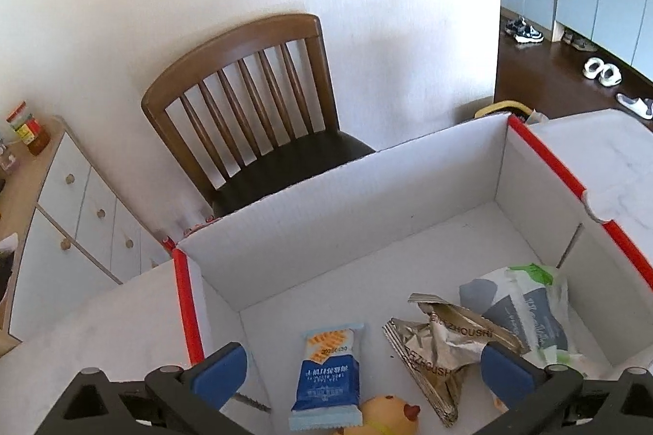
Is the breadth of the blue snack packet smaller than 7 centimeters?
yep
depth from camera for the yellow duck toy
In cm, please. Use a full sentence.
From the viewpoint of this photo, the yellow duck toy is 21.7 centimeters away.
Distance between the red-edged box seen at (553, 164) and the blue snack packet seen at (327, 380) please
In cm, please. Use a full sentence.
The distance from the red-edged box to the blue snack packet is 22.5 centimeters.
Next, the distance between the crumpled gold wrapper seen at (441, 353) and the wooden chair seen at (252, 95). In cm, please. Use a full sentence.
The Euclidean distance from the crumpled gold wrapper to the wooden chair measures 82.5 centimeters.
